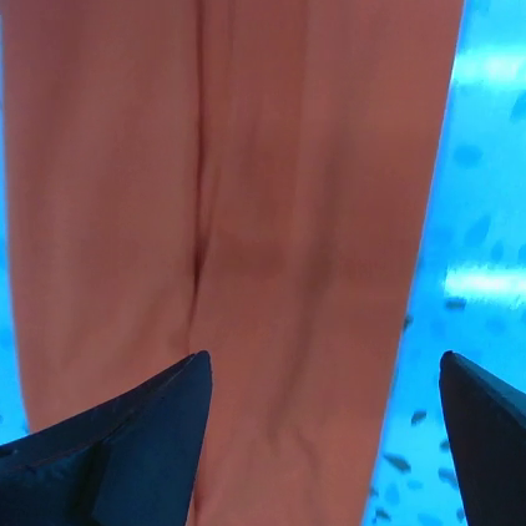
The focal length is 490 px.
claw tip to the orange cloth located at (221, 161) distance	119 millimetres.
